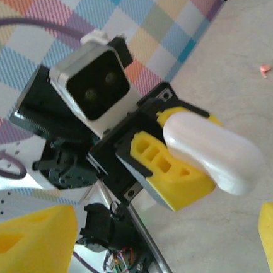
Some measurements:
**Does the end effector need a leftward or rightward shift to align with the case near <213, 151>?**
Relative to my fingers, the case near <213, 151> is on my right.

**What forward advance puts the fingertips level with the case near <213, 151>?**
Ignoring sideways offset, the case near <213, 151> is ahead of the fingertips along the tool axis by 40 millimeters.

